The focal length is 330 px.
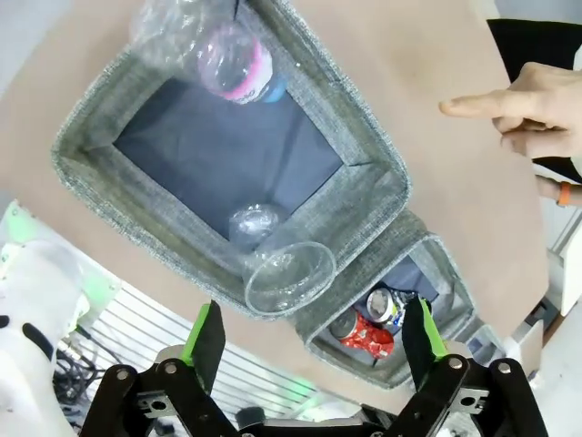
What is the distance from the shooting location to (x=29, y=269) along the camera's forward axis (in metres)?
0.37

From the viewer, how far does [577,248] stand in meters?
0.85

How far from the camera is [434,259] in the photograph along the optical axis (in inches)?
19.34

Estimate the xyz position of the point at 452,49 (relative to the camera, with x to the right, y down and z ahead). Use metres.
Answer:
(0.214, -0.234, 0.363)

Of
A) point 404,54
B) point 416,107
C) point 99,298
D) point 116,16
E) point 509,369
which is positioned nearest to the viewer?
point 509,369

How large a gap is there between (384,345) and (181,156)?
0.41 metres

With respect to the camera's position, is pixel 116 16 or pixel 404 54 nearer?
pixel 116 16

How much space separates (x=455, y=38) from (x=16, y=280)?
687 mm

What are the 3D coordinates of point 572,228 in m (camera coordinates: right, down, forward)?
(1.008, 0.014, 0.879)

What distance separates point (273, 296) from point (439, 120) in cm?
31.7

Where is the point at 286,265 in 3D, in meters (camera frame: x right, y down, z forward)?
(-0.007, 0.049, 0.391)

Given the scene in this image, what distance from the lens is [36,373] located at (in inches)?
10.50

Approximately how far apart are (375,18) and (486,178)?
32.7 cm

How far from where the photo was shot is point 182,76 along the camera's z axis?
27.4 centimetres

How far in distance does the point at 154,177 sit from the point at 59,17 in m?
0.20

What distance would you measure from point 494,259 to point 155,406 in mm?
685

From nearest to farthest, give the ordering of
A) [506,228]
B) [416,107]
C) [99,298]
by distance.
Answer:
[416,107] → [99,298] → [506,228]

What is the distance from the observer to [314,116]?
341mm

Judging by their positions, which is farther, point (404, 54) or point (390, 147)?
point (404, 54)

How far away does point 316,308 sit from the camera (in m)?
0.40

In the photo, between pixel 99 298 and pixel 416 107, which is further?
pixel 99 298

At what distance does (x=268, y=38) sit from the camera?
282 millimetres

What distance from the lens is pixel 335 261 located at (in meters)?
0.34
